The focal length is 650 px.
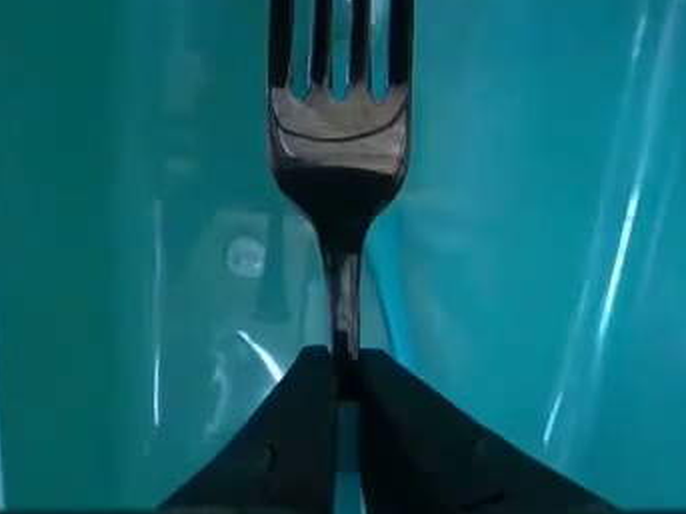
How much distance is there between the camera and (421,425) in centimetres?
7.7

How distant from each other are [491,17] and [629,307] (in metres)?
0.10

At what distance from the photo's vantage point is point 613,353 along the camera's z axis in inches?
8.59

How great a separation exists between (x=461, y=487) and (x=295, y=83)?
2.67 inches

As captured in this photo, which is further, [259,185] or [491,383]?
[491,383]

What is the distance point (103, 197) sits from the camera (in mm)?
175

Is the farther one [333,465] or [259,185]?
[259,185]

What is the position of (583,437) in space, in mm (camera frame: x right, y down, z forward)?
(80, 61, 225)

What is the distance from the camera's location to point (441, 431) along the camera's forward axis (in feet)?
0.25

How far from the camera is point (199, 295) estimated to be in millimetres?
194

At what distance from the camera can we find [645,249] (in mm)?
210

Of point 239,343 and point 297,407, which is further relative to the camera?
point 239,343

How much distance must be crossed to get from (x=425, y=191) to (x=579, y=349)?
7.6cm

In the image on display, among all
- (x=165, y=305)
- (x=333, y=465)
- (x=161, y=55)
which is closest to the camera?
(x=333, y=465)

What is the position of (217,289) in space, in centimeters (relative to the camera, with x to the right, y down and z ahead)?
(-3.9, 1.0, 19.4)

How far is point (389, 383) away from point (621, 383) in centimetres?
15.7

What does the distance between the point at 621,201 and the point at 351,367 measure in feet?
0.46

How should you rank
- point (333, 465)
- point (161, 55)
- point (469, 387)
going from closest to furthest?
point (333, 465) → point (161, 55) → point (469, 387)

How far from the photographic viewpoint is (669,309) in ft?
0.70

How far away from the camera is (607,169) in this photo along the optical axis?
7.96 inches

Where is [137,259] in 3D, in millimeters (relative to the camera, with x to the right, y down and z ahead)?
(-61, 1, 185)

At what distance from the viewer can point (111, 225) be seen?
0.18 metres

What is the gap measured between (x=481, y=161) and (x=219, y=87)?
0.260 feet
